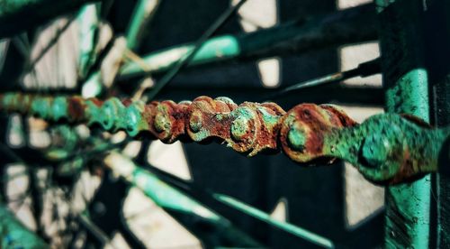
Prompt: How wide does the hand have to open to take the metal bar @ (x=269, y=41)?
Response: 2.0cm

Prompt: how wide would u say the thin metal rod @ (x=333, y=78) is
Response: 0.6cm

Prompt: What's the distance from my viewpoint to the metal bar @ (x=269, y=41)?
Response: 50.7cm

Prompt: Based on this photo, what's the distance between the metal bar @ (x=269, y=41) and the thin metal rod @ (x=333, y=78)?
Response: 9.1cm

